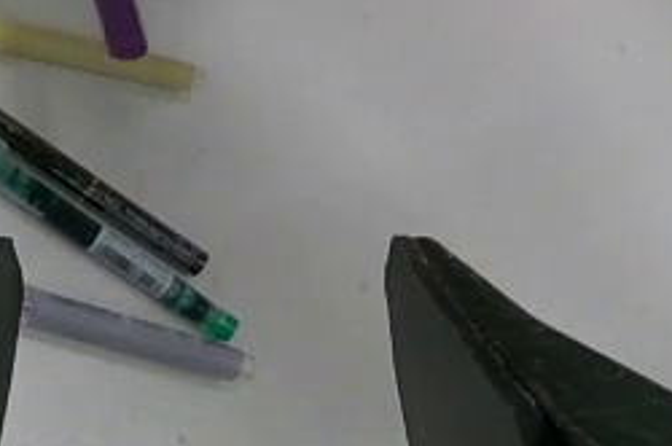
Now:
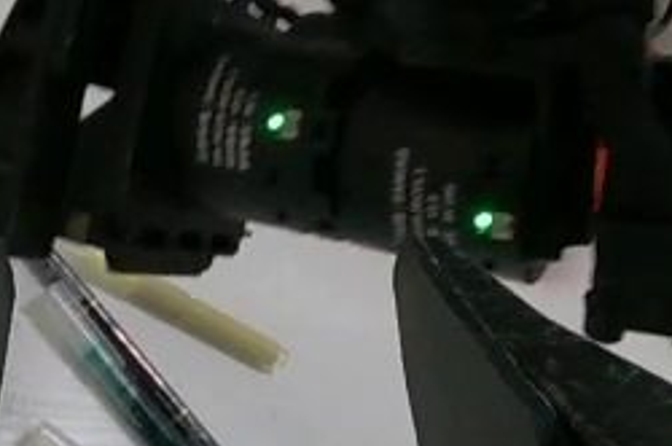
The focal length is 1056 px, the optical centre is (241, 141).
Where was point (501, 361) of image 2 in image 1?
on the gripper
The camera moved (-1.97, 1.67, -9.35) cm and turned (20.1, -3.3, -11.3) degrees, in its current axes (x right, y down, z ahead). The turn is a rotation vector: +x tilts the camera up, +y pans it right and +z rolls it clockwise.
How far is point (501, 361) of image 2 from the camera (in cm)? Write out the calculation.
Same point in image 1: it moves with the camera, so can't triangulate
Depth by eye: about 9.5 cm
